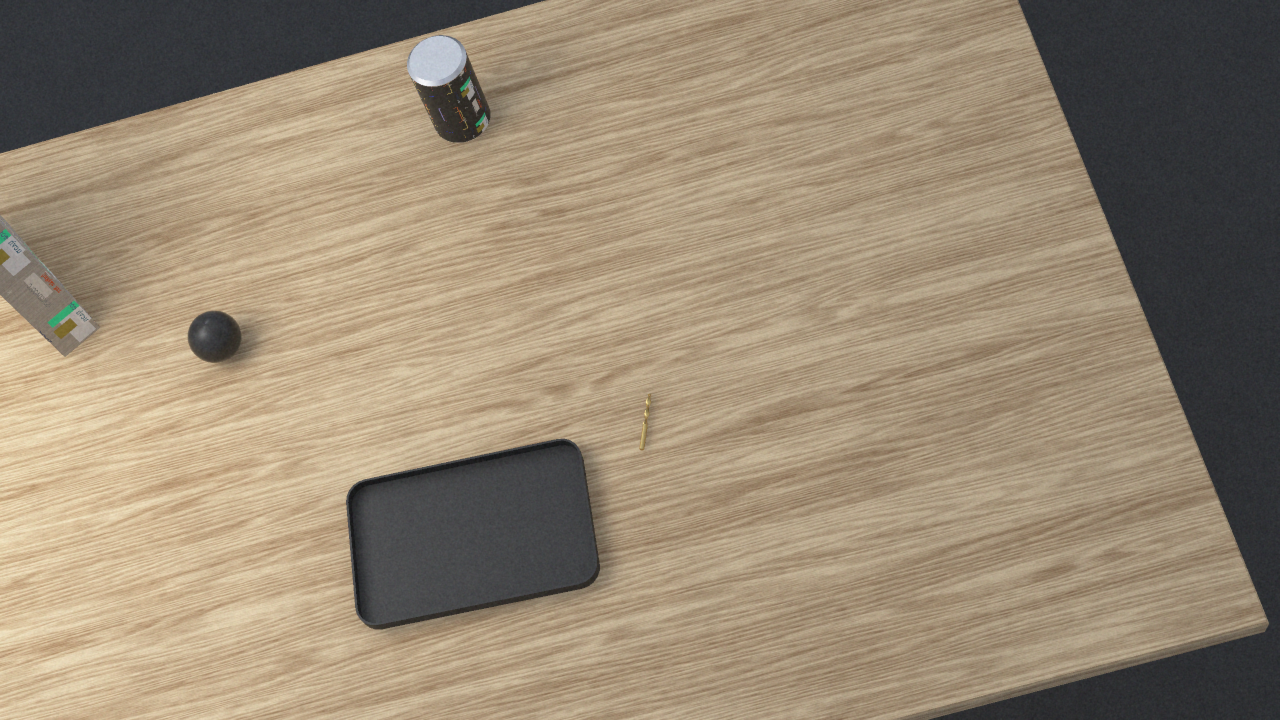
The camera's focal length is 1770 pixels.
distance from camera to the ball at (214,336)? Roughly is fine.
188cm.
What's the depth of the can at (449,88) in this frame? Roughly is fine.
190cm.
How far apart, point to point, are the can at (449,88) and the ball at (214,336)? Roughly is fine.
36cm.
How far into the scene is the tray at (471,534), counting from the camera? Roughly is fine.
179cm.
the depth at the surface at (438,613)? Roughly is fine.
175cm.
